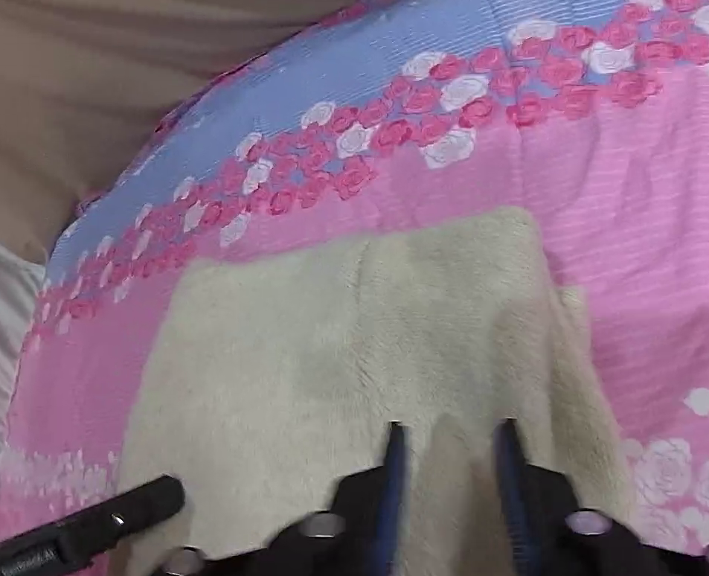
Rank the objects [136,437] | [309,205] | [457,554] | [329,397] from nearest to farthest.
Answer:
[457,554]
[329,397]
[136,437]
[309,205]

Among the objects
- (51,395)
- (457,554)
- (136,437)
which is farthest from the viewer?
(51,395)

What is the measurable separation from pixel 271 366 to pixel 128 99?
0.623m

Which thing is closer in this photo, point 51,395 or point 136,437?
point 136,437

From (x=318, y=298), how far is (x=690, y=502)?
17.0 centimetres

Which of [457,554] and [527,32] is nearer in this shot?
[457,554]

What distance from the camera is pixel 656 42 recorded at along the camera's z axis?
0.724 ft

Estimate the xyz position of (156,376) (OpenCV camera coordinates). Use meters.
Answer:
(-0.115, 0.047, 0.244)

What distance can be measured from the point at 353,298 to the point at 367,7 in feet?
1.419

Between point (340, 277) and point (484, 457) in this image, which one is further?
point (340, 277)

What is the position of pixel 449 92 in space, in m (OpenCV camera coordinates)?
(0.061, -0.138, 0.299)

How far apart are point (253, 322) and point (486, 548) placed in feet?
0.481

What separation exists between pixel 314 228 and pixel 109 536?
221 mm

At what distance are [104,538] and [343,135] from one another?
30.4 centimetres

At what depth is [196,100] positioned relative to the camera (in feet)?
2.075

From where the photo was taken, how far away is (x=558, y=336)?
13.6 cm

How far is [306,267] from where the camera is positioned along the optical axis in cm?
21.6

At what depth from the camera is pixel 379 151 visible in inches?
12.14

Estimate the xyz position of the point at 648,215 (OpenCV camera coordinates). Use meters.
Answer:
(0.133, -0.037, 0.180)

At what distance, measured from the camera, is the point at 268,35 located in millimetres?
535

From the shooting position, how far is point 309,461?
16.5 centimetres

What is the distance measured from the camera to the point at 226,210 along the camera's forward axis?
0.391m

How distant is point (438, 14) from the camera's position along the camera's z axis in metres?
0.358
